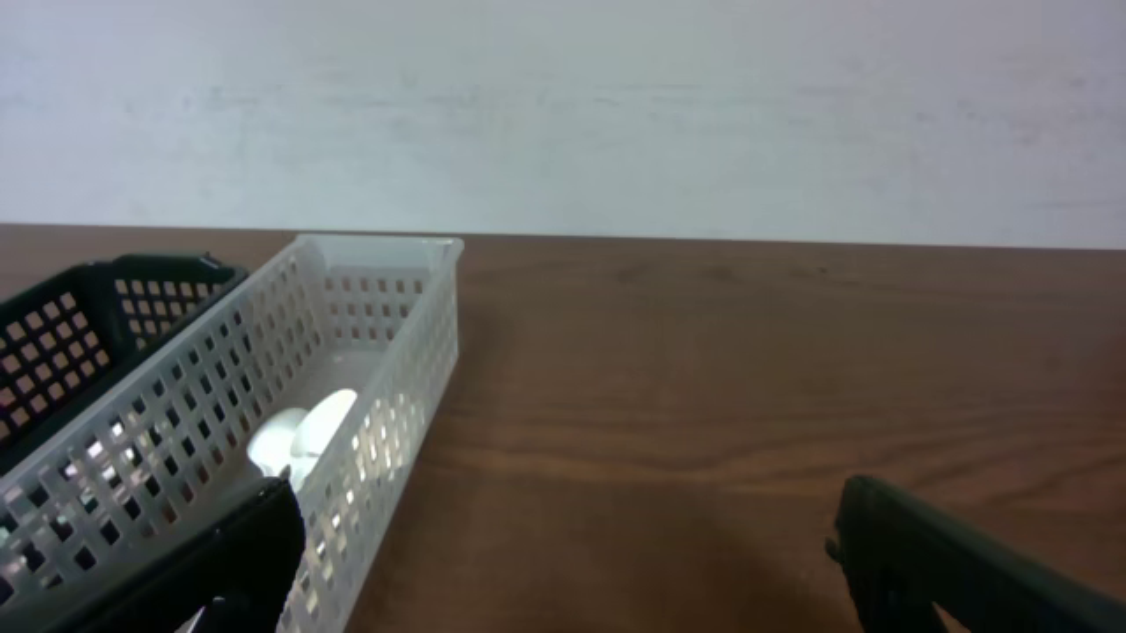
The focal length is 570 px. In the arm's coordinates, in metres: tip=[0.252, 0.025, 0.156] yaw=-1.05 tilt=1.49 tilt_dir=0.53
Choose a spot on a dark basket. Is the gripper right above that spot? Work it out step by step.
Dark basket: at (88, 324)
Where the gripper would land: below the image
Error right in the image ≈ -0.317 m
Error up in the image ≈ 0.255 m
Image right, in the arm's axes = (cos(yaw), sin(yaw)) = (cos(-1.05), sin(-1.05)) = (0.498, -0.867)
Image up, in the arm's axes = (-sin(yaw), cos(yaw)) = (0.867, 0.498)
Move = error right · image right + error up · image up = -0.317 · (0.498, -0.867) + 0.255 · (0.867, 0.498) = (0.063, 0.402) m
Goal = tip + move = (0.252, 0.025) + (0.063, 0.402) = (0.315, 0.427) m
Distance to move = √(0.063² + 0.402²) = 0.407 m
Lined up (within 0.02 m)? 0.407 ≥ 0.02, so no
